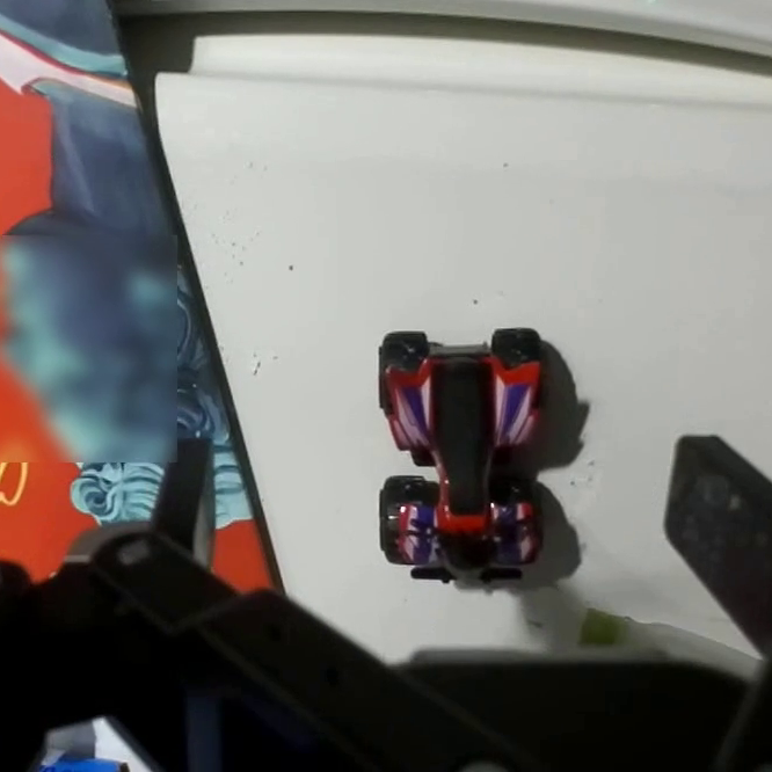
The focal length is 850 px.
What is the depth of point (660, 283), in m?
0.29
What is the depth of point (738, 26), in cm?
28.2
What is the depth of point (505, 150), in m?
0.29
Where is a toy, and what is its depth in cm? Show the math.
Pixel: (458, 391)
Opposite edges: (459, 347), (459, 577)
Size in pixels = 577 - 347 = 230 px
Physical size ~ 7.7 cm
Depth = focal length * physical size / size in pixels = 850 * 7.7 / 230 = 28.5 cm
